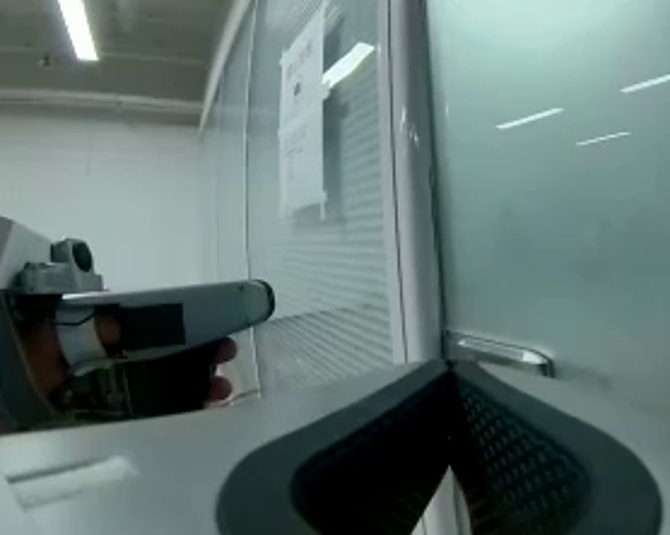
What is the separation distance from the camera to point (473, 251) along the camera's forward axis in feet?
1.290

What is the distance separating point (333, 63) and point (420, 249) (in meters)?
0.428

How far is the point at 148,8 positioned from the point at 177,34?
46.2 centimetres

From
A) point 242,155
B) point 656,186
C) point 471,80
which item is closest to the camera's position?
point 656,186

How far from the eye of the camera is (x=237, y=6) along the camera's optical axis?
71.92 inches

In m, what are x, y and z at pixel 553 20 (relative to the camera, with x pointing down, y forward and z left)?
(-0.228, 0.242, -0.188)

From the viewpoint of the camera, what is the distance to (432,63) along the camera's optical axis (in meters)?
0.415

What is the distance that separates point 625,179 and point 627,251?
0.195ft

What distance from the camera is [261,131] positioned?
1.142 m

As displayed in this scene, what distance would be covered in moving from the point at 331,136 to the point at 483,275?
418mm

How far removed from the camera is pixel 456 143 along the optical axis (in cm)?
39.5

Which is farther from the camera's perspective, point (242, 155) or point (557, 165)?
point (242, 155)

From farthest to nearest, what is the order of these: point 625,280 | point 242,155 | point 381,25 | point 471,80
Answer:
point 242,155 > point 381,25 > point 471,80 > point 625,280

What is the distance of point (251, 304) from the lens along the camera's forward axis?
0.700 feet

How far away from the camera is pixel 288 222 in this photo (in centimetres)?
92.0

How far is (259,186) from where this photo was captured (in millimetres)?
1181

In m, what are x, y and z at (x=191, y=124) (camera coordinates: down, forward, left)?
(-1.532, 4.042, 1.691)

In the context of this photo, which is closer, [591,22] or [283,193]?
[591,22]

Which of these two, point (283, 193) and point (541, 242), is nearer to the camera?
point (541, 242)

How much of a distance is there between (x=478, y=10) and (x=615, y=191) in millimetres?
271

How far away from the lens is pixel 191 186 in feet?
13.503

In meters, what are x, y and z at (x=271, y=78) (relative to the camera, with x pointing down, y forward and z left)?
(-0.559, 1.052, 0.222)

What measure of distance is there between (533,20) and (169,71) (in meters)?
4.395
